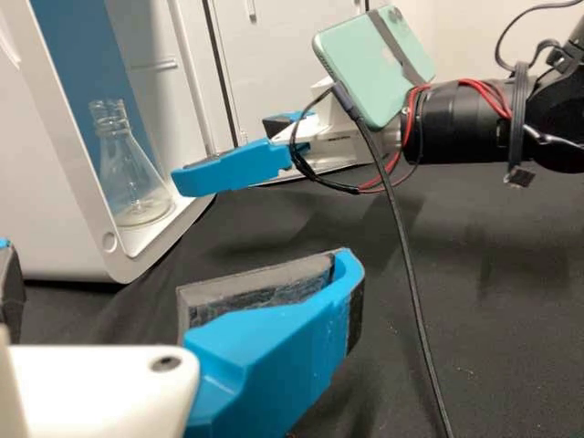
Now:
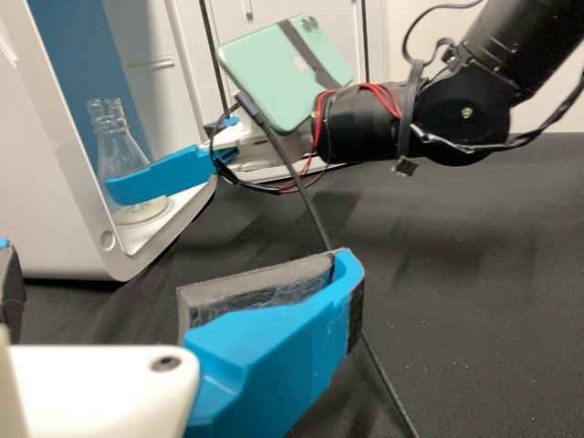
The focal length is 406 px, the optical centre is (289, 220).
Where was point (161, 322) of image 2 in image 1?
[162, 324]
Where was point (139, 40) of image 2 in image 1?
[141, 41]
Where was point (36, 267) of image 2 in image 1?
[36, 268]
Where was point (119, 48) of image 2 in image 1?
[122, 49]
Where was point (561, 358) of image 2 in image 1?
[570, 362]
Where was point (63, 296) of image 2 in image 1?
[64, 297]
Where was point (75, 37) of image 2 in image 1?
[77, 38]
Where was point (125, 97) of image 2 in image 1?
[127, 97]
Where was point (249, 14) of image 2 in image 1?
[253, 15]
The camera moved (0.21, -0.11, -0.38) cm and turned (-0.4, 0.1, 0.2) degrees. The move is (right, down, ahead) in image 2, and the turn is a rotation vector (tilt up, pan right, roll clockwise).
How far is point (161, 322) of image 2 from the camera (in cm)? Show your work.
Match in image 1: (162, 324)
Lens distortion: small
Without the rotation = (162, 324) rotated by (0.4, -0.1, -0.2) degrees = (162, 321)
Shift in x = 162 − 161 = 1 px, too small to triangulate
Depth by eye ≈ 35.1 cm
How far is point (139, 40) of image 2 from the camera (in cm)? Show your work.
Match in image 1: (141, 41)
Lens distortion: small
Without the rotation = (141, 41) rotated by (0.4, -0.1, -0.2) degrees = (139, 38)
Shift in y = 38 − 40 = -2 px, too small to triangulate
Depth by eye ≈ 50.6 cm
